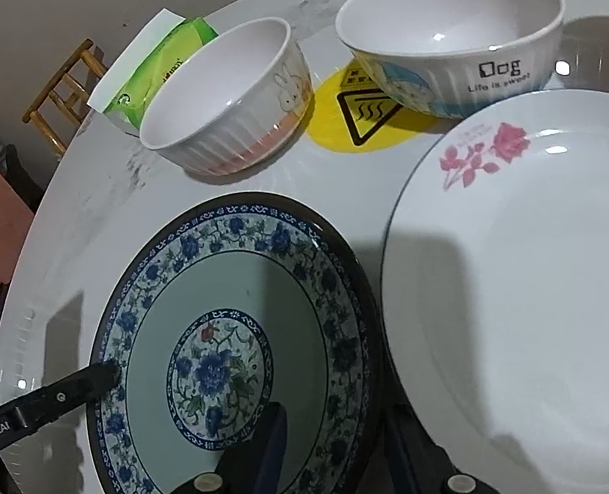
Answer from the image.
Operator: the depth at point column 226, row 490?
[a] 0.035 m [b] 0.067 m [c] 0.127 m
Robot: b
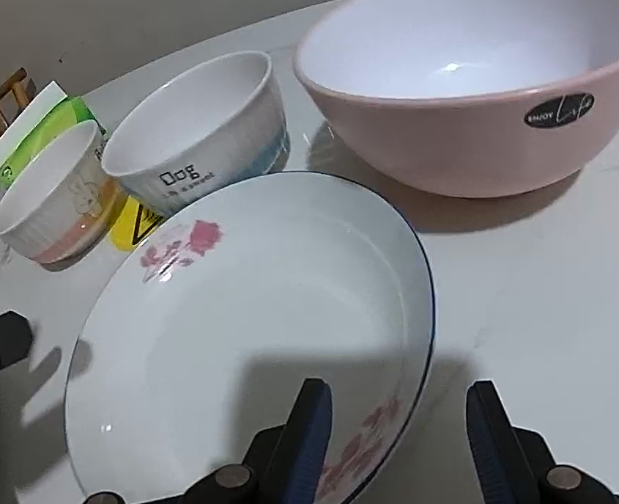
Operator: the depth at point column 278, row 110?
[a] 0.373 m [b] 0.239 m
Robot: b
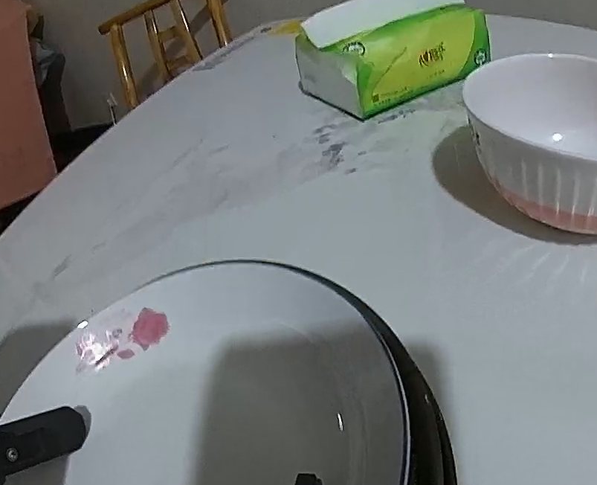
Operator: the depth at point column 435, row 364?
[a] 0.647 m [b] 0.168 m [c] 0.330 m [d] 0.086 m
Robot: b
